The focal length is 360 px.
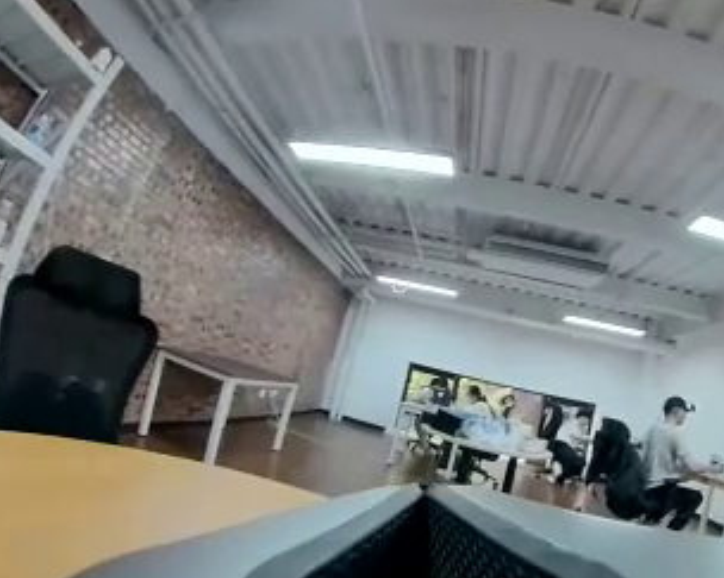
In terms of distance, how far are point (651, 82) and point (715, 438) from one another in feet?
13.668

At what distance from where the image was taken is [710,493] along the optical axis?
7.379 feet

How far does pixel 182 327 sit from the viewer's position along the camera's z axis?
2979 mm

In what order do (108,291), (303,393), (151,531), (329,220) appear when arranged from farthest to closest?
(303,393) → (329,220) → (108,291) → (151,531)

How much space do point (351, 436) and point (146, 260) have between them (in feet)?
11.232

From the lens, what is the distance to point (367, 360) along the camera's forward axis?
18.086 feet

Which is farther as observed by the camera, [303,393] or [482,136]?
[303,393]

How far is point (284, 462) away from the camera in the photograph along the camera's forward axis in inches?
120.03

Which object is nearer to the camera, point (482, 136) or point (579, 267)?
point (482, 136)

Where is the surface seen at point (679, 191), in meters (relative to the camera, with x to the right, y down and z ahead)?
(2.455, -0.802, 2.121)

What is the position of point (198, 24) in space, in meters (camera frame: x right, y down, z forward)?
(-0.979, -1.490, 1.770)

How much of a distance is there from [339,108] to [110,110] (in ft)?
5.401

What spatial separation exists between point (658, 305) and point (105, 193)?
5667 millimetres

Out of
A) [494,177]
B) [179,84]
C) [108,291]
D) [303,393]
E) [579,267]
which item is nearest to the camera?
[108,291]

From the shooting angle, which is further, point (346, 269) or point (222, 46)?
point (346, 269)

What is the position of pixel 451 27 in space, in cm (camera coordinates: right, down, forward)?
(38.3, -126.2, 147.5)

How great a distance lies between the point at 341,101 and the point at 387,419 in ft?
14.153

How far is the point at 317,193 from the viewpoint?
4.417 metres

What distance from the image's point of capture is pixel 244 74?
2698mm

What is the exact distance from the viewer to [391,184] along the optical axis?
3207mm

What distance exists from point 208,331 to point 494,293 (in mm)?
3694

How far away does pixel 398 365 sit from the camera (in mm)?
5361

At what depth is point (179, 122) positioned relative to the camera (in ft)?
8.202
